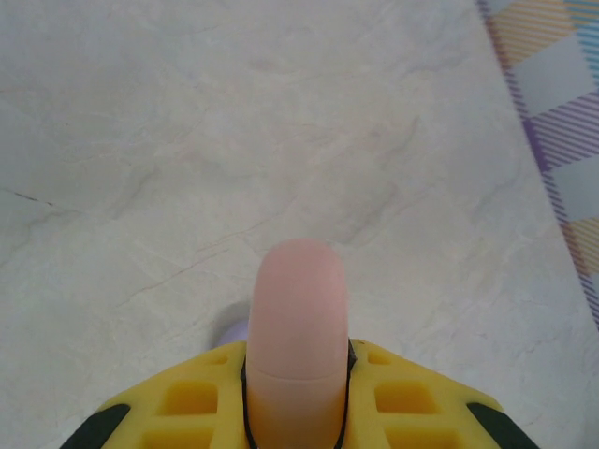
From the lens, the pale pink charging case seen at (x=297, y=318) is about 6.9 cm away.
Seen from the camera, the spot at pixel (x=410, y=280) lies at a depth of 32.8 cm.
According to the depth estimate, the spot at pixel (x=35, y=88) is 20.0 cm from the camera.
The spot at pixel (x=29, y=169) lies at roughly 19.1 cm from the camera.
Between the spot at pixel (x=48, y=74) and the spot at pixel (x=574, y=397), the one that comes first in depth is the spot at pixel (x=48, y=74).
